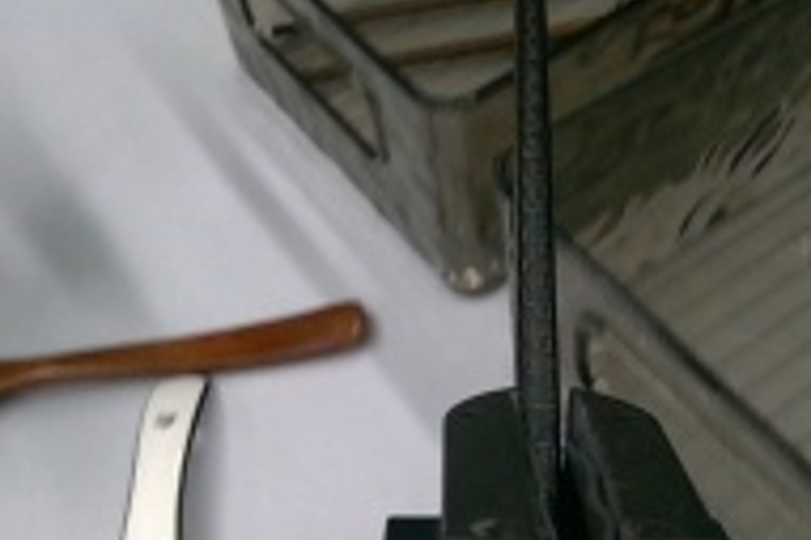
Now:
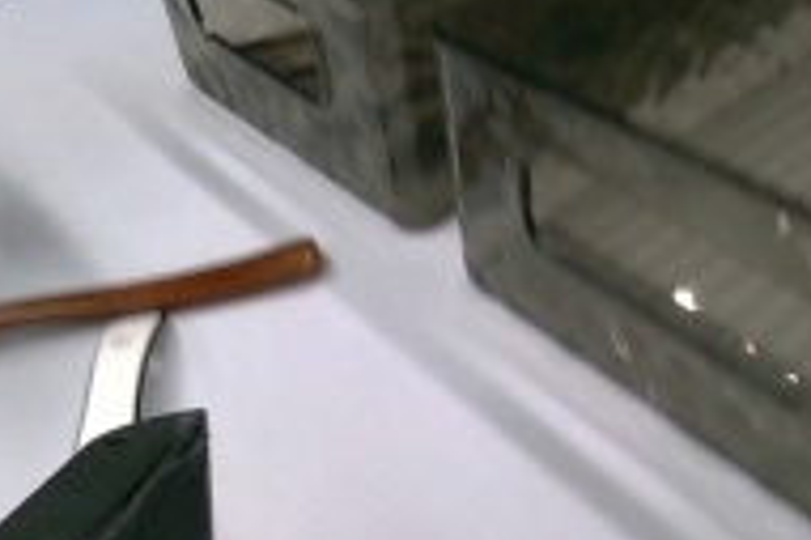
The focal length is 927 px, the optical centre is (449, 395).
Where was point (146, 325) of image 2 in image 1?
[190, 397]
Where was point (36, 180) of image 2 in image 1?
[81, 179]
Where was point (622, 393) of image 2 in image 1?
hidden
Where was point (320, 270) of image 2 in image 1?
[366, 337]
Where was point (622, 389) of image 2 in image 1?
hidden
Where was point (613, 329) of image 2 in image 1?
hidden
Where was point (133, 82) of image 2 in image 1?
[182, 55]
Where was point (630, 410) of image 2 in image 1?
out of view
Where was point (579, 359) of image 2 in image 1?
hidden
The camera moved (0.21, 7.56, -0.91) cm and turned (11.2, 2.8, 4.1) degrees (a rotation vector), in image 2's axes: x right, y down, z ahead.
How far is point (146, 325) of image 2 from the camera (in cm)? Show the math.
In image 1: (190, 397)
Lens distortion: small
Without the rotation = (190, 397) rotated by (-11.2, -2.8, -4.1) degrees = (142, 603)
Parallax in y = 603 − 325 = 278 px
Pixels from centre = 603 − 395 = 208 px
Depth = (focal length × move down − pixels from centre × move ahead) ÷ parallax = (927 × 7.56 − 208 × (-0.91)) ÷ 278 = (7008.12 − (-189.28)) ÷ 278 = 7197.4 ÷ 278 = 25.9 cm
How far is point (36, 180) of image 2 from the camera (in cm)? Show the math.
In image 1: (81, 179)
Lens distortion: small
Without the rotation = (81, 179) rotated by (-11.2, -2.8, -4.1) degrees = (29, 390)
Parallax in y = 390 − 180 = 210 px
Pixels from centre = 390 − 395 = -5 px
Depth = (focal length × move down − pixels from centre × move ahead) ÷ parallax = (927 × 7.56 − (-5) × (-0.91)) ÷ 210 = (7008.12 − 4.55) ÷ 210 = 7003.57 ÷ 210 = 33.4 cm
